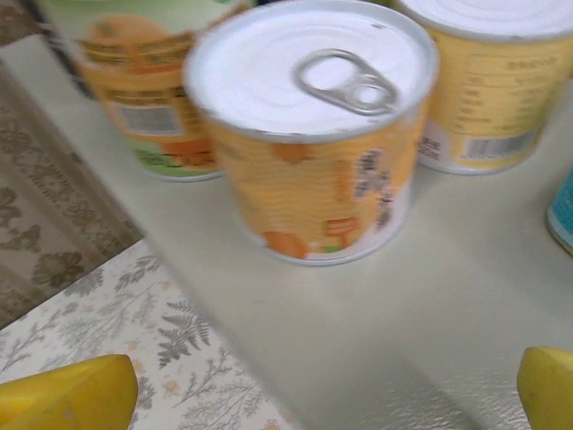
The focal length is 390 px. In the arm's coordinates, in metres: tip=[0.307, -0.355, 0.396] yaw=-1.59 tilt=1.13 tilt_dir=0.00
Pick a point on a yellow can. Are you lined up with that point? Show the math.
Yellow can: at (311, 140)
Spot straight below the gripper: (331, 401)
Error right in the image ≈ -0.001 m
Error up in the image ≈ 0.047 m
Image right, in the arm's axes = (cos(yaw), sin(yaw)) = (cos(-1.59), sin(-1.59)) = (-0.019, -1.000)
Image up, in the arm's axes = (-sin(yaw), cos(yaw)) = (1.000, -0.019)
Move = error right × image right + error up × image up = -0.001 × (-0.019, -1.000) + 0.047 × (1.000, -0.019) = (0.047, 0.000) m
Target = tip + move = (0.307, -0.355) + (0.047, 0.000) = (0.354, -0.355) m
Distance to move = √(0.047² + 0.000²) = 0.047 m
Lined up (within 0.02 m)? 0.047 ≥ 0.02, so no
